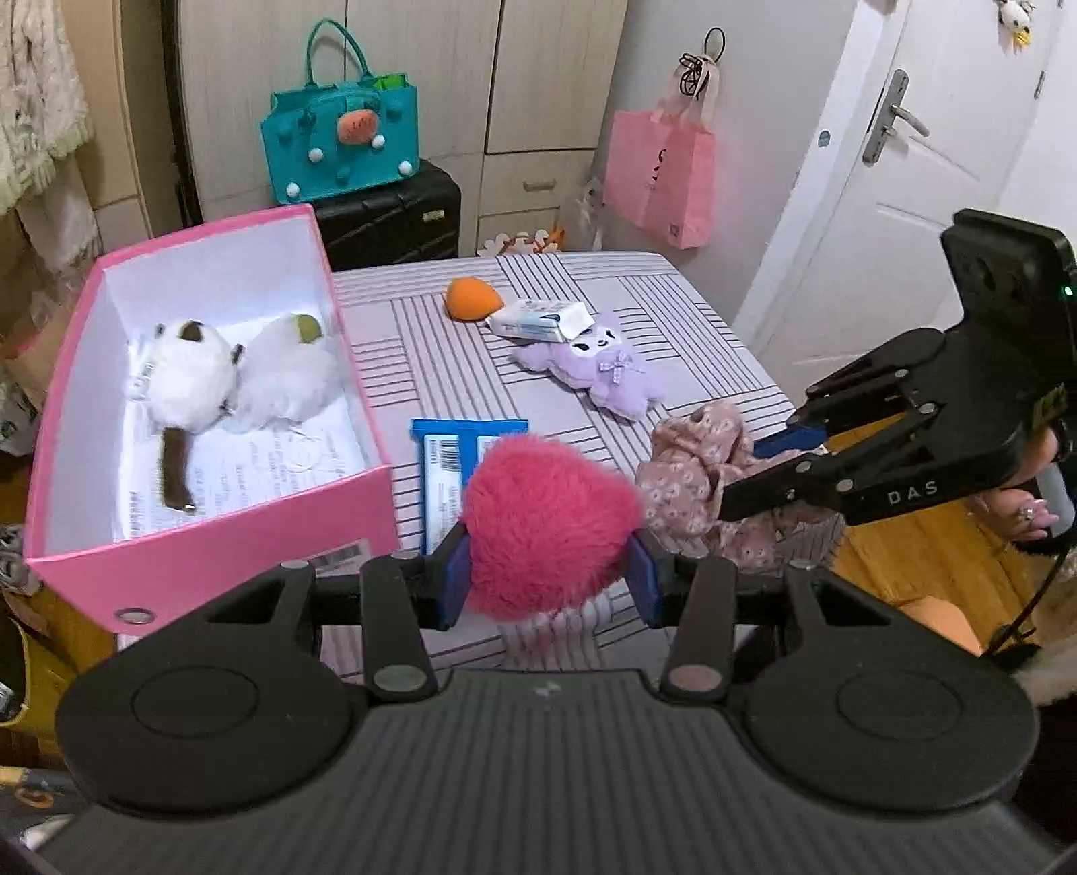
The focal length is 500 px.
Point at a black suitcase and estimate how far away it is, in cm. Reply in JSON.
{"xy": [386, 219], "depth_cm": 88.7}
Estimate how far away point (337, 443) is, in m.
0.332
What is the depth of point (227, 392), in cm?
31.1
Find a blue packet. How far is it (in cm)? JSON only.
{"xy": [447, 457], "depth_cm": 32.3}
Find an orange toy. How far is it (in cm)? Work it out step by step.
Pixel: (469, 297)
Edges: (444, 300), (503, 300)
Apparent span = 503 - 444 = 59 px
Actual span ≈ 5.3 cm
Distance from the camera = focal length · actual span / apparent span = 500 · 5.3 / 59 = 44.9 cm
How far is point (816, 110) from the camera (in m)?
0.652
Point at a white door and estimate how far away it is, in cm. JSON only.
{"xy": [929, 169], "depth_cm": 79.6}
